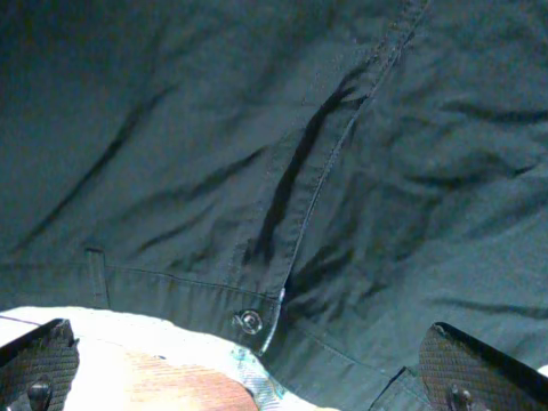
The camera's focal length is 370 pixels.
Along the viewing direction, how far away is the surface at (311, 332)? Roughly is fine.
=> 28 centimetres from the camera.
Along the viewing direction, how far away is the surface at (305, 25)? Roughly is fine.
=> 22 centimetres from the camera.
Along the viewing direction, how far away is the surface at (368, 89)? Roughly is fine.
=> 23 centimetres from the camera.
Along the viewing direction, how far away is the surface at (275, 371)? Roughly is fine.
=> 29 centimetres from the camera.
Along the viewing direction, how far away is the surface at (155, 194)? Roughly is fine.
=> 24 centimetres from the camera.
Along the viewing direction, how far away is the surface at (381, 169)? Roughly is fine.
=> 24 centimetres from the camera.
